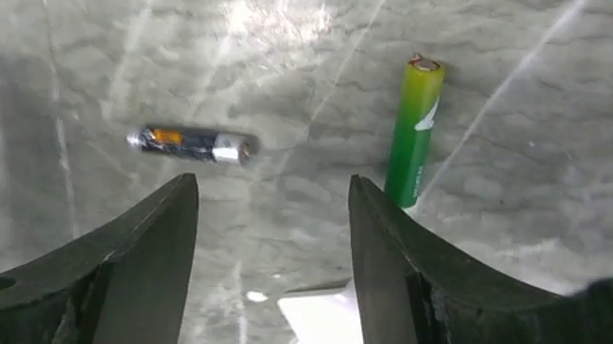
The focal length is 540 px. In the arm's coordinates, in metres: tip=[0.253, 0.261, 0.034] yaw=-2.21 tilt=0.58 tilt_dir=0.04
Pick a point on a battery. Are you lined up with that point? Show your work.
Battery: at (423, 75)
Going straight down, the gripper lands at: (304, 147)
Error right in the image ≈ 0.036 m
Error up in the image ≈ 0.032 m
Image right, in the arm's axes = (cos(yaw), sin(yaw)) = (cos(-2.21), sin(-2.21)) = (-0.597, -0.803)
Image up, in the arm's axes = (-sin(yaw), cos(yaw)) = (0.803, -0.597)
Move = error right × image right + error up × image up = 0.036 × (-0.597, -0.803) + 0.032 × (0.803, -0.597) = (0.004, -0.048) m
Goal = tip + move = (0.253, 0.261) + (0.004, -0.048) = (0.257, 0.213) m
Distance to move = √(0.004² + (-0.048)²) = 0.048 m
Lined up (within 0.02 m)? 0.048 ≥ 0.02, so no
